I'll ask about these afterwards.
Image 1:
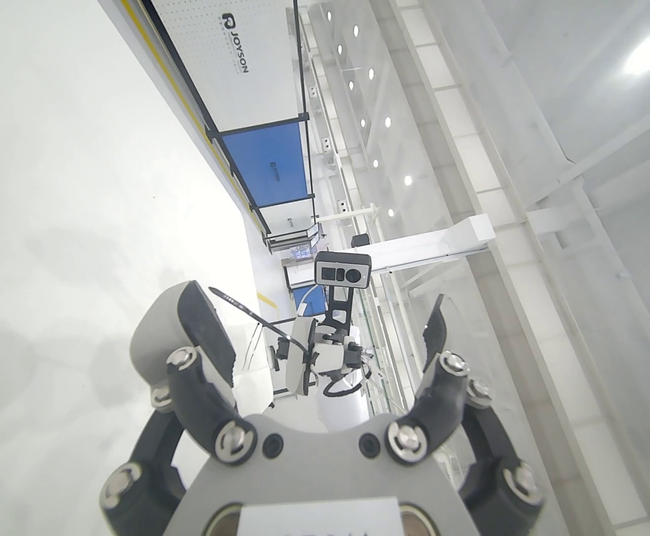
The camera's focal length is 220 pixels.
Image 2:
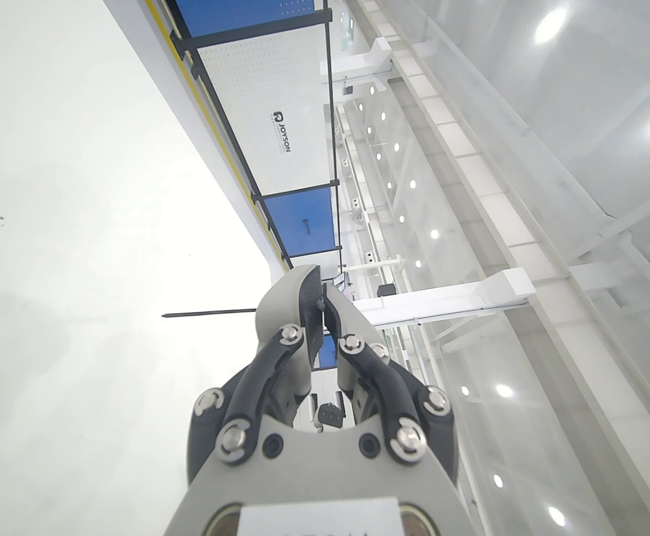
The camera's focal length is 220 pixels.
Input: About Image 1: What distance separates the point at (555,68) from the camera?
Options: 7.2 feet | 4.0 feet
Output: 7.2 feet
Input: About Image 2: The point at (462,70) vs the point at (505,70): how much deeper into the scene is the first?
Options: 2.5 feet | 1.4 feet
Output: 2.5 feet
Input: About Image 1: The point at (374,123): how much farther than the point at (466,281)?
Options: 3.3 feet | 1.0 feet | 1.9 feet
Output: 3.3 feet
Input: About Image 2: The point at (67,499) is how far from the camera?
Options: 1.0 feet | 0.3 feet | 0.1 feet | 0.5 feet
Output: 0.5 feet
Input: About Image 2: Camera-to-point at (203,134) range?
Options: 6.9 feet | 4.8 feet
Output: 4.8 feet
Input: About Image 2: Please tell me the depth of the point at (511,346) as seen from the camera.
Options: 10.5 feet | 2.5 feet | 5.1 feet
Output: 10.5 feet
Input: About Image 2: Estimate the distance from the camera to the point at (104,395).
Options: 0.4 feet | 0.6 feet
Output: 0.6 feet
